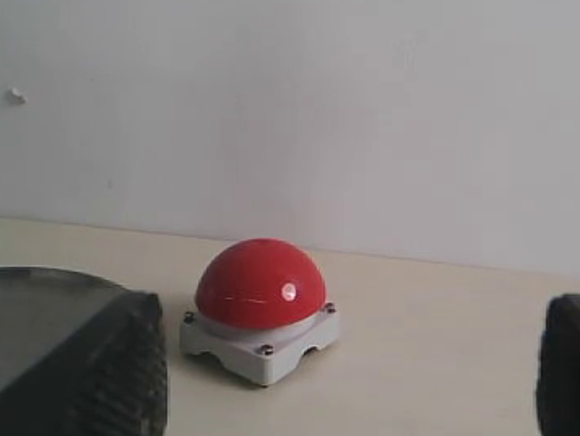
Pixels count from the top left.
What lateral offset separates the red button located at (260, 285) from the gripper's fingertips?
Options: right: 0.06 m | left: 0.06 m
Answer:
left: 0.06 m
From the tips of the fingers, how far forward along the approach axis is the red button located at (260, 285)?
Options: 0.09 m | 0.36 m | 0.05 m | 0.18 m
Answer:
0.36 m
